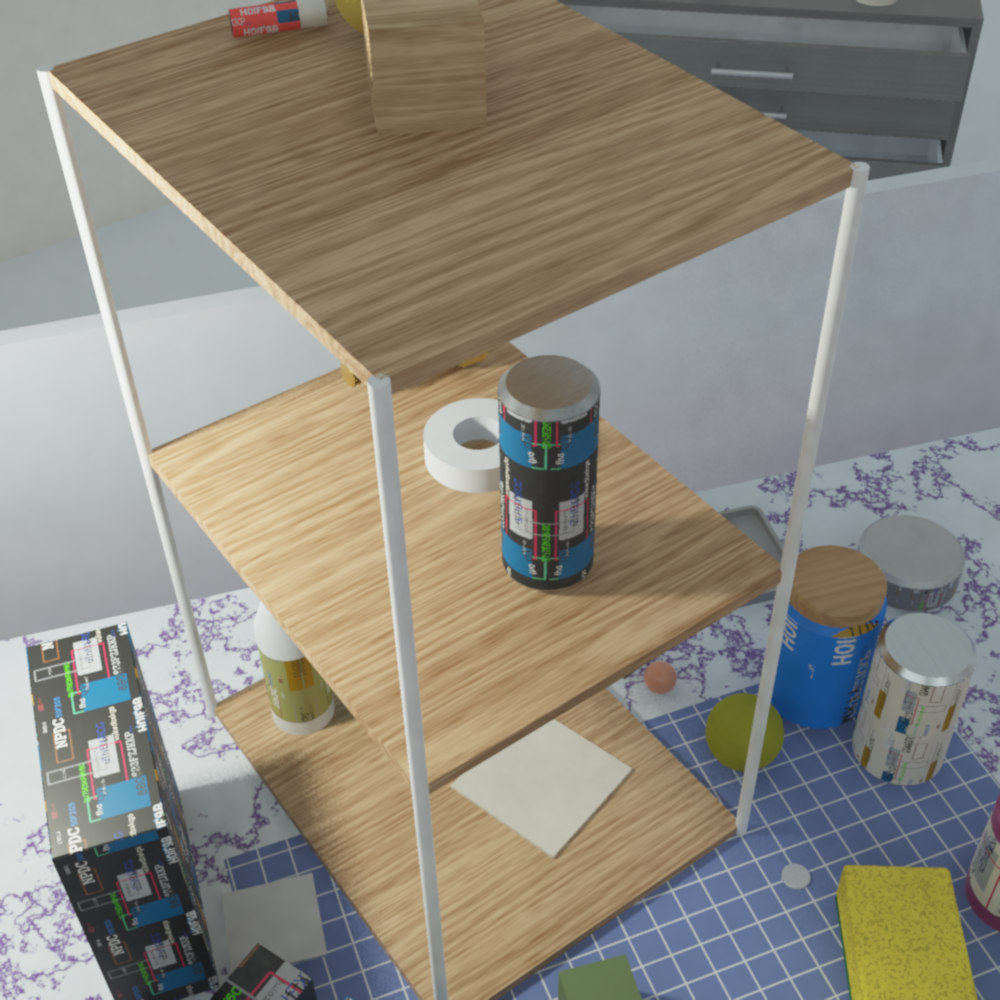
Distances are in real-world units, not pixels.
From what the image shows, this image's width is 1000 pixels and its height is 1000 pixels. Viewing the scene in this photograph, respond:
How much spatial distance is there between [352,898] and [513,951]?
0.116m

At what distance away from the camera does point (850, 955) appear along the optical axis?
884mm

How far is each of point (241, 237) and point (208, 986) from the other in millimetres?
535

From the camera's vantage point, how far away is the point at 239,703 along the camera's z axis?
1.057 m

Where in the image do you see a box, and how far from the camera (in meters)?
(118, 817), 0.775 meters

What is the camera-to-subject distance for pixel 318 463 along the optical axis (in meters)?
0.867

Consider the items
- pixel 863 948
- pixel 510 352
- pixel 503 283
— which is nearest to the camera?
pixel 503 283

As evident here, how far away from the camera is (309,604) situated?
780 millimetres

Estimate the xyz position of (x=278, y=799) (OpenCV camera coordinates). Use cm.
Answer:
(-16.0, 21.7, 99.5)

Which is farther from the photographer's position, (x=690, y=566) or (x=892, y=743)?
(x=892, y=743)

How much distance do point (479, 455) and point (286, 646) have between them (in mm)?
226

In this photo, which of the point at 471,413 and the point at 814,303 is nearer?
the point at 471,413

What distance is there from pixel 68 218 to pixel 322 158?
248.5 cm

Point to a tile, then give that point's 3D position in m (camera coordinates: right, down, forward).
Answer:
(275, 920), at (-0.152, 0.284, 0.930)

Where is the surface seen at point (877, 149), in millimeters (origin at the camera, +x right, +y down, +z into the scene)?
(741, -688, 2703)

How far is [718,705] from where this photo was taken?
100.1 cm

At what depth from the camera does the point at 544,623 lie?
0.766 meters

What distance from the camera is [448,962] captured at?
0.899 meters

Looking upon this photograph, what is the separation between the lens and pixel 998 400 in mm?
1473
